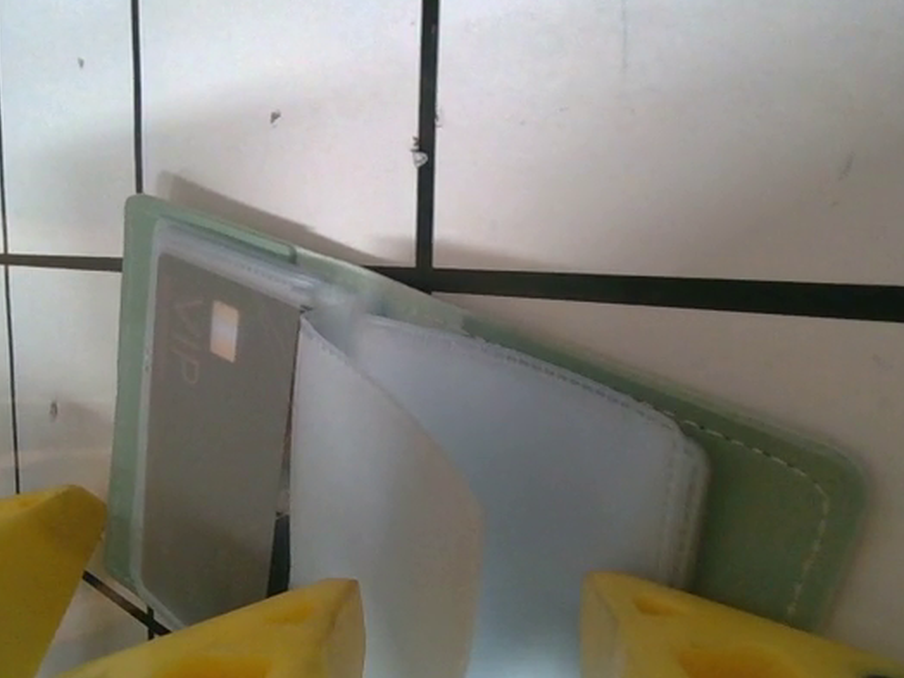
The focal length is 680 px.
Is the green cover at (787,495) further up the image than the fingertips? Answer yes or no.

Yes.

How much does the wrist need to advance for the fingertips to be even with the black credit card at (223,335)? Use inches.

2.2 inches.

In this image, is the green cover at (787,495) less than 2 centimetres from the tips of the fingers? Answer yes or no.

No.

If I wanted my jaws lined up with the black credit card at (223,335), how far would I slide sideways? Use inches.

1.9 inches to the left.

